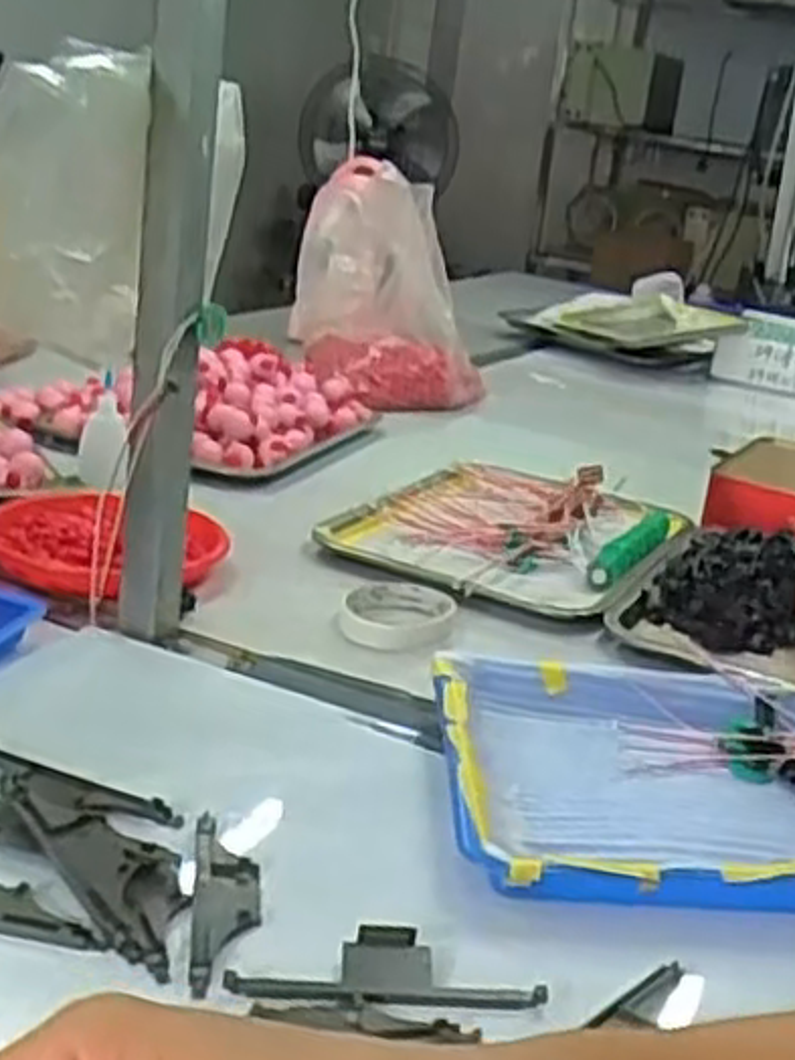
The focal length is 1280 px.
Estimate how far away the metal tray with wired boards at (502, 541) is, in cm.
114.9
